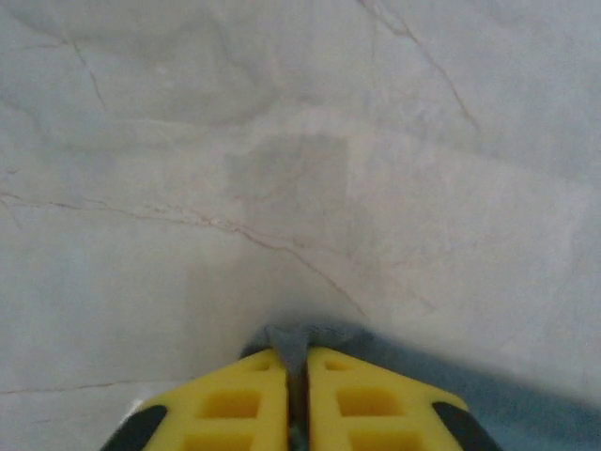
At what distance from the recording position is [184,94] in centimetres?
8.7

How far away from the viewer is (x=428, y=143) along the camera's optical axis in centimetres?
9.0

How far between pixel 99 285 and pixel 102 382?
2.6 cm

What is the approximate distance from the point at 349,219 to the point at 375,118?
0.025m

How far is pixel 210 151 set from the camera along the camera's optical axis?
89 millimetres

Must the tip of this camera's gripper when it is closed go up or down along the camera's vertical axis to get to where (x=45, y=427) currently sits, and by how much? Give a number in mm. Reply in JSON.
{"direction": "down", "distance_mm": 18}

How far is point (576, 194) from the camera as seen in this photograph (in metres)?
0.092

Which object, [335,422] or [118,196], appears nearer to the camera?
[335,422]

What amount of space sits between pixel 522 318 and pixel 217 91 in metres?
0.097

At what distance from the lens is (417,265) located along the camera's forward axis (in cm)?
9.4

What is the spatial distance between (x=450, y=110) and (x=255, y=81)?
4.7 cm

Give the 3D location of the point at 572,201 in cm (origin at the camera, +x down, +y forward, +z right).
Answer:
(-0.6, 9.3, 7.0)

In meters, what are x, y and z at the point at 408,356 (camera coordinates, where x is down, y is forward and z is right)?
(0.034, 0.097, 0.030)

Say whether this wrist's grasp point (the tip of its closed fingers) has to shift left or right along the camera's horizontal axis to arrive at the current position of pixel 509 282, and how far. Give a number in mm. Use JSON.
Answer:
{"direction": "right", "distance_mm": 55}

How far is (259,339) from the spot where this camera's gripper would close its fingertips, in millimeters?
12

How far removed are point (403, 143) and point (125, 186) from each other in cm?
6.9

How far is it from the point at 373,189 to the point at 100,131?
0.067 m

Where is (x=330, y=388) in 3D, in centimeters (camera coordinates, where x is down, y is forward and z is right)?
(3.0, 6.9, 0.7)

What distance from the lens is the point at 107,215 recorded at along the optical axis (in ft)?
0.296

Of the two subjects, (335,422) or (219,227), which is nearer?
(335,422)

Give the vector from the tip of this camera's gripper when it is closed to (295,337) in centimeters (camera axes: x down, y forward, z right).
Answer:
(-0.8, -0.2, -0.1)

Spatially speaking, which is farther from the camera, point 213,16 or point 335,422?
point 213,16

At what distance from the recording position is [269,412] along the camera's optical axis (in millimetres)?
62

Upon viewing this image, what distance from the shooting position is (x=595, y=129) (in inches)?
3.56

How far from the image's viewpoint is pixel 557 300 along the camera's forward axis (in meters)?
0.096
